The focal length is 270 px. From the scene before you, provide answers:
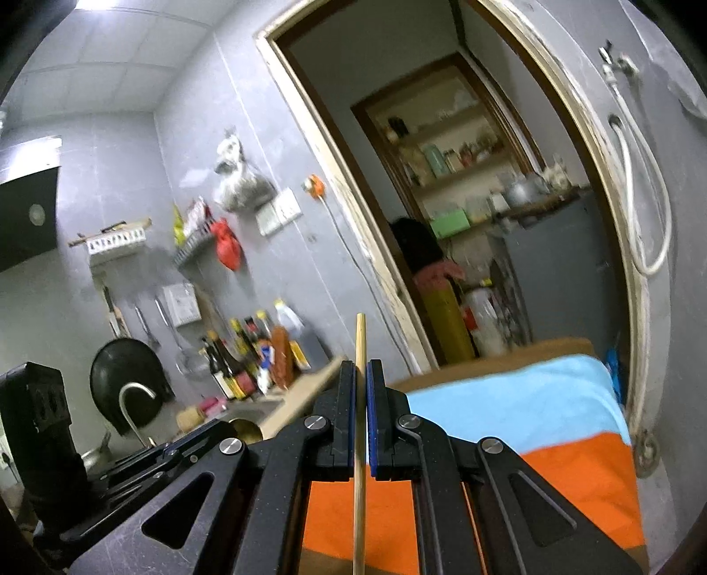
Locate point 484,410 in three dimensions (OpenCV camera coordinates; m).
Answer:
(0.177, 0.153, 0.319)

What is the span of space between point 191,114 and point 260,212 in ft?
2.210

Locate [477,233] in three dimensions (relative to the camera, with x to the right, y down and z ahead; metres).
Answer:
(0.859, -0.454, 1.744)

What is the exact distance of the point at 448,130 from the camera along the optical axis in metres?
1.625

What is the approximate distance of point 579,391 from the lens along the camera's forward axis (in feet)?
0.800

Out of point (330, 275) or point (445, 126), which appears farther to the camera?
point (445, 126)

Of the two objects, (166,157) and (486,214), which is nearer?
(166,157)

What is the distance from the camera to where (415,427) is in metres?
0.076

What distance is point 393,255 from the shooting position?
2.555ft

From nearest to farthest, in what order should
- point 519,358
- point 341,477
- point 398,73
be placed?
point 341,477 < point 519,358 < point 398,73

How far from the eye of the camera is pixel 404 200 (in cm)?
181.0

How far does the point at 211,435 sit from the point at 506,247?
1.023 meters

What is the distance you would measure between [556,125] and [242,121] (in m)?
1.286

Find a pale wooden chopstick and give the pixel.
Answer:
[359,495]

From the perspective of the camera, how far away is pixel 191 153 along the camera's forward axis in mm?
887

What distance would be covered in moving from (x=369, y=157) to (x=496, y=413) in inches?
75.28

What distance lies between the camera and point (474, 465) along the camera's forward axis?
60 millimetres

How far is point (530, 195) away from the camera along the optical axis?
3.340 ft
